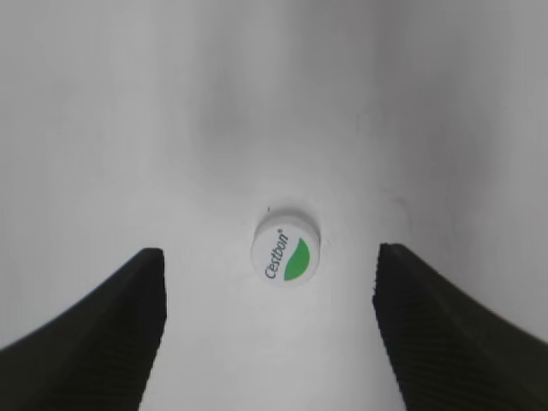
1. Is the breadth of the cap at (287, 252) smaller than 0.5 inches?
nope
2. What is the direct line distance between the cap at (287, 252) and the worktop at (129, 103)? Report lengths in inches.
3.8 inches
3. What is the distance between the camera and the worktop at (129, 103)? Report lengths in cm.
18.7 centimeters
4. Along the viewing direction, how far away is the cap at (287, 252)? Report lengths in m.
0.186 meters
